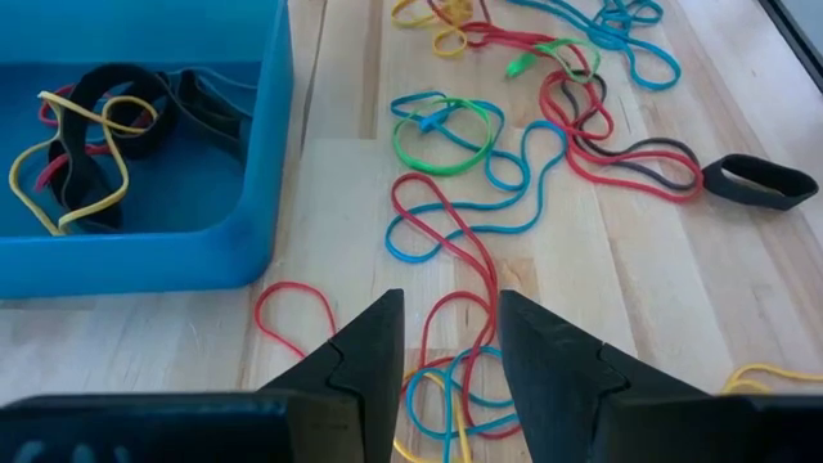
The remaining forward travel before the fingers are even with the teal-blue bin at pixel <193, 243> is 4 centimeters.
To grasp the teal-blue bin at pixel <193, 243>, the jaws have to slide left.
